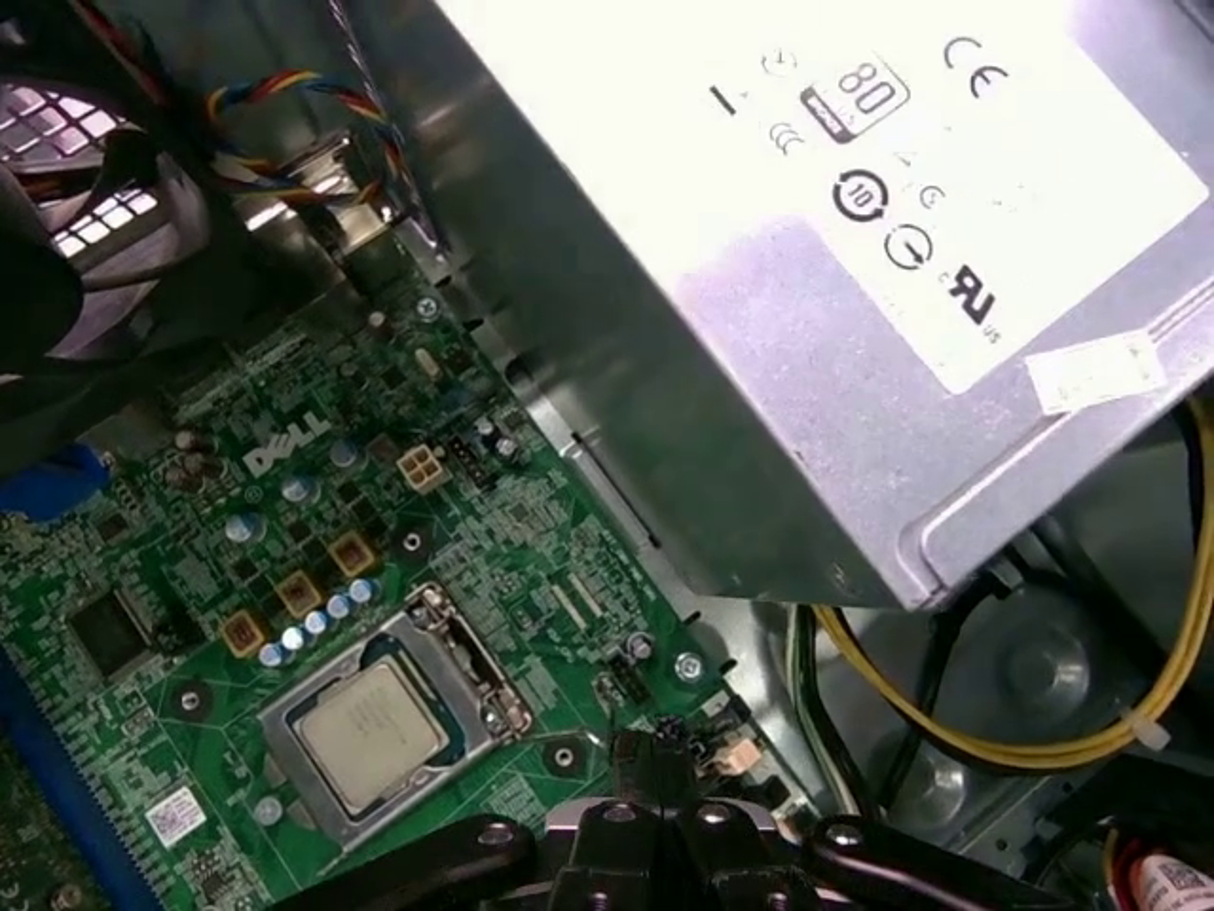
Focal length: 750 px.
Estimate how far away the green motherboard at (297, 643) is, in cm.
20.9
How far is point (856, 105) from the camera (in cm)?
9.0
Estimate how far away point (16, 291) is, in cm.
12.8
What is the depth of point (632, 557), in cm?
22.3
